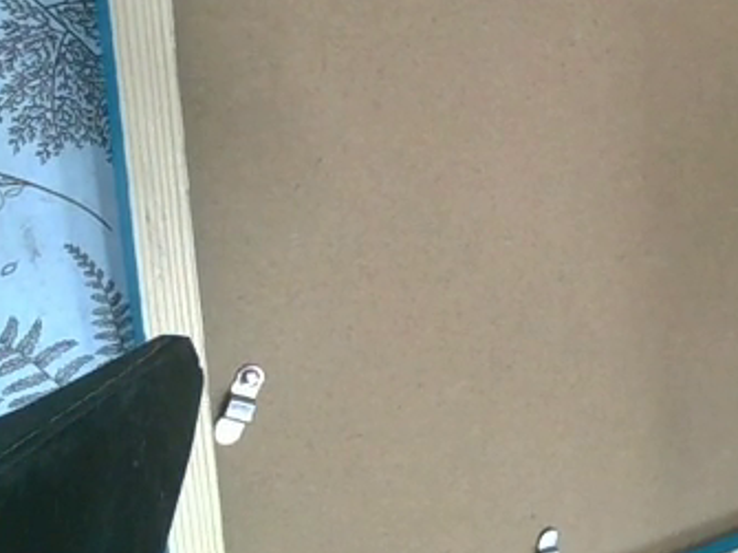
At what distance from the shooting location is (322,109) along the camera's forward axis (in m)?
0.273

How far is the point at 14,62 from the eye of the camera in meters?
0.241

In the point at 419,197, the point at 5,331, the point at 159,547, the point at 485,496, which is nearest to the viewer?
the point at 159,547

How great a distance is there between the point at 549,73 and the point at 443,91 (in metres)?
0.039

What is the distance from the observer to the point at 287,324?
288 mm

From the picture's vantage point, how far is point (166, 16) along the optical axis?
245mm

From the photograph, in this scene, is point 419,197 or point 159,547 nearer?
point 159,547

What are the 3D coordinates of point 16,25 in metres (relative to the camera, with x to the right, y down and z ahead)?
(-0.084, -0.061, 0.238)

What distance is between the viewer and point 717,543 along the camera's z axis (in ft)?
1.291

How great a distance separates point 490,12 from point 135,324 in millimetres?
138

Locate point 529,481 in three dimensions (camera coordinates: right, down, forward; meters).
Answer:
(0.059, 0.074, 0.343)

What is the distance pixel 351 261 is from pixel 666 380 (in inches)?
5.63

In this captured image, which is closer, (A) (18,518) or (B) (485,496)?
(A) (18,518)

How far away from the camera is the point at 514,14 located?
28.7 centimetres

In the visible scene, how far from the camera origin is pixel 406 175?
289mm

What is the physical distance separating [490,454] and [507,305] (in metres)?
0.055

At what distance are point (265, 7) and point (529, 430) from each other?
17.2 cm

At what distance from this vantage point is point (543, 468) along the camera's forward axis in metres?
0.344

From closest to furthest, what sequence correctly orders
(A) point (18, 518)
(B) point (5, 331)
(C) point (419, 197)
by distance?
(A) point (18, 518) → (B) point (5, 331) → (C) point (419, 197)

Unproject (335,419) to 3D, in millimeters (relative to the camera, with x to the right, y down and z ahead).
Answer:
(-9, 45, 304)

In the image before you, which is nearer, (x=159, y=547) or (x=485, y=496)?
(x=159, y=547)

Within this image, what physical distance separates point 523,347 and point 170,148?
0.138 meters

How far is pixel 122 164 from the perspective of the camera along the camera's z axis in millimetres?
252
